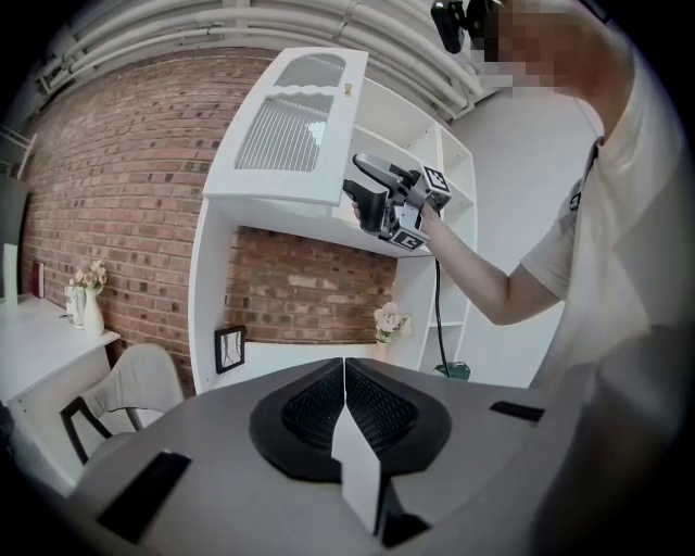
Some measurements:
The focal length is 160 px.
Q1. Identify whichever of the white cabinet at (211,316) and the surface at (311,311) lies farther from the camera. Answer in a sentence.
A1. Of the white cabinet at (211,316) and the surface at (311,311), the one sitting further away is the surface at (311,311).

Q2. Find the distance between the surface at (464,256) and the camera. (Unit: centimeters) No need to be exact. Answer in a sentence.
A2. Measured from the camera, the surface at (464,256) is 26 cm away.

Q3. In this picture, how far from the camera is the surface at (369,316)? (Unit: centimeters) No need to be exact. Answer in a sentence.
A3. In this image, the depth of the surface at (369,316) is roughly 80 cm.

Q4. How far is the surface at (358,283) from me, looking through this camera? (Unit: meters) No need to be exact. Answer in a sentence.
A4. The camera sees the surface at (358,283) at a depth of 0.77 m.

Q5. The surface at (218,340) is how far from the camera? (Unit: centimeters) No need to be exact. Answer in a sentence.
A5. The camera sees the surface at (218,340) at a depth of 41 cm.

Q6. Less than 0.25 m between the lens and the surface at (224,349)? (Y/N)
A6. N

